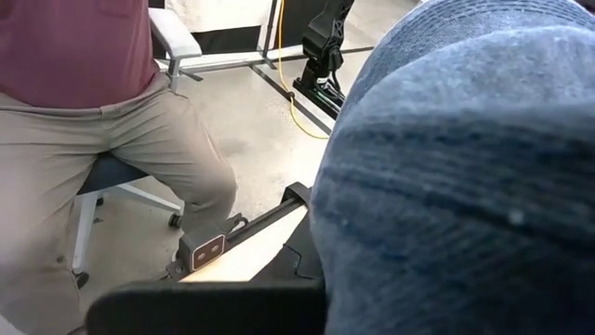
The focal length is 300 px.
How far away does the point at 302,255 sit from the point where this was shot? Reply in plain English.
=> Maybe 70mm.
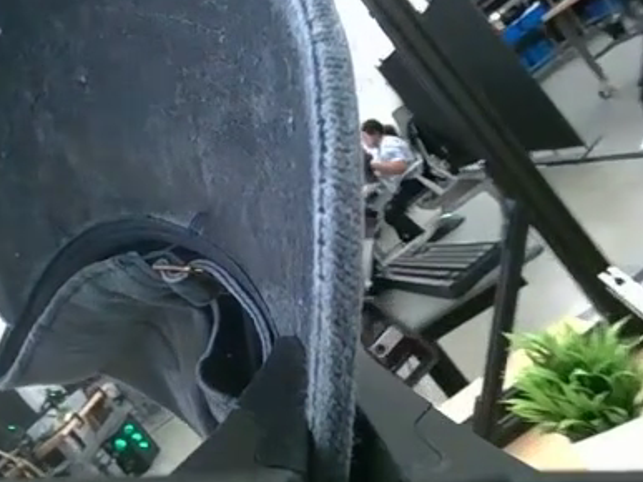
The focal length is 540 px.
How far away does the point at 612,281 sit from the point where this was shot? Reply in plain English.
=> Maybe 669mm.
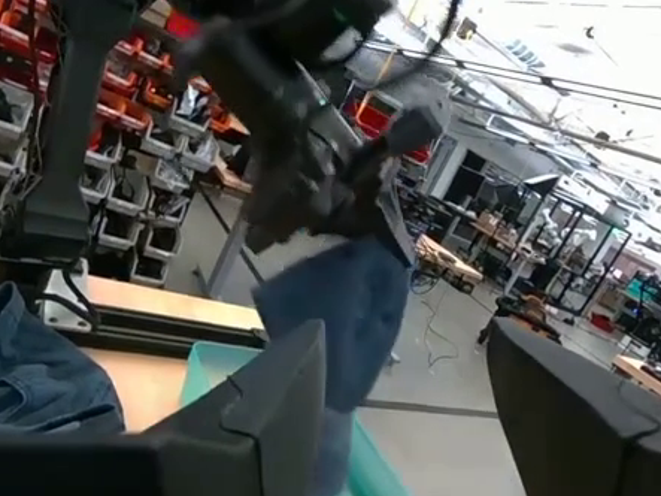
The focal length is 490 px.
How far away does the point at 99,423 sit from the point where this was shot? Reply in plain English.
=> Maybe 429mm.
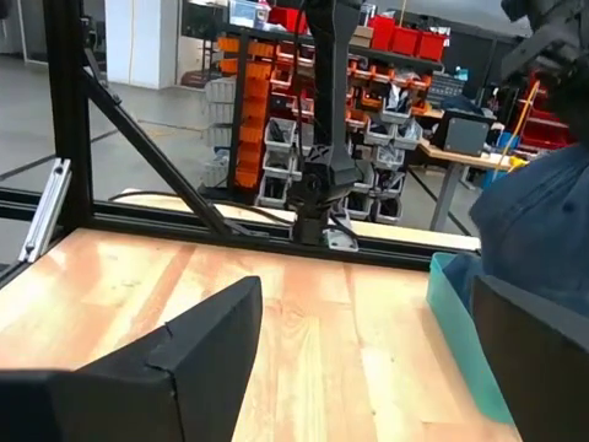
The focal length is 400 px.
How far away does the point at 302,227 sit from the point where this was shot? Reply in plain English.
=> Maybe 649mm.
